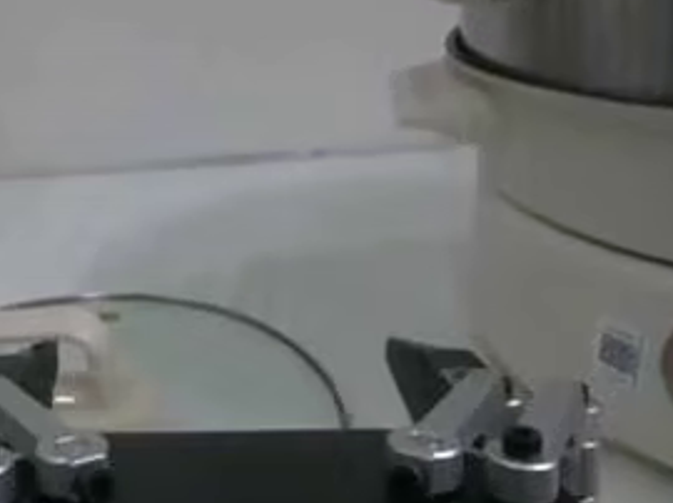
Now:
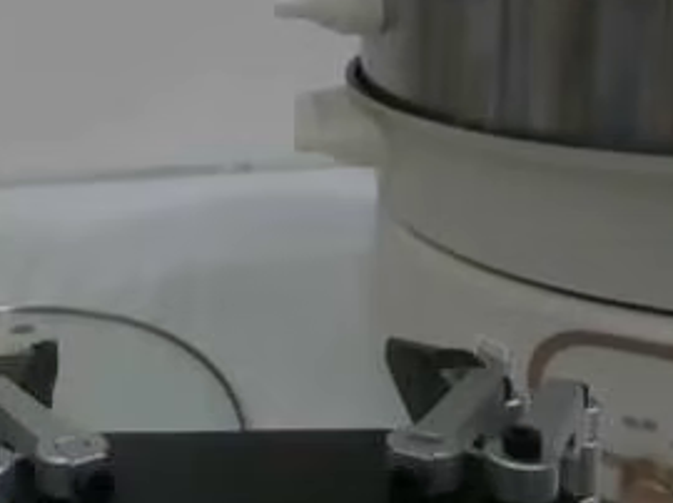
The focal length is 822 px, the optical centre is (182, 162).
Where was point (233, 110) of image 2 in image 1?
[306, 92]
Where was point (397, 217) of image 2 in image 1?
[504, 195]
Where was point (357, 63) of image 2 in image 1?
[458, 34]
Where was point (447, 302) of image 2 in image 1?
[563, 284]
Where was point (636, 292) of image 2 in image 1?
out of view
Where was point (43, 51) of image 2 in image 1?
[112, 34]
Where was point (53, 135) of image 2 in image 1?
[123, 120]
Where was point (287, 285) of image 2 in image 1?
[374, 269]
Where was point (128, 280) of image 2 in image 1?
[207, 265]
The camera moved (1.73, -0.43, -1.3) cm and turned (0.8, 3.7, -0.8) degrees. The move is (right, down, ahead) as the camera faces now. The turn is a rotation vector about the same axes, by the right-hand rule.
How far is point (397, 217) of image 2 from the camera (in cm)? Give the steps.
Same point in image 1: (504, 195)
Lens distortion: small
Corrected for the turn = (504, 195) rotated by (-0.8, -3.7, 0.8) degrees = (444, 210)
Shift in x = 444 − 397 = 47 px
Pixels from centre = 444 − 182 = 262 px
Depth = (focal length × move right − pixels from centre × move ahead) / shift = (822 × 1.73 − 262 × (-1.3)) / 47 = (1422.06 − (-340.6)) / 47 = 1762.66 / 47 = 37.5 cm
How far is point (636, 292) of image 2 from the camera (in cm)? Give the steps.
Same point in image 1: out of view, so can't triangulate
Depth by eye ≈ 27.9 cm
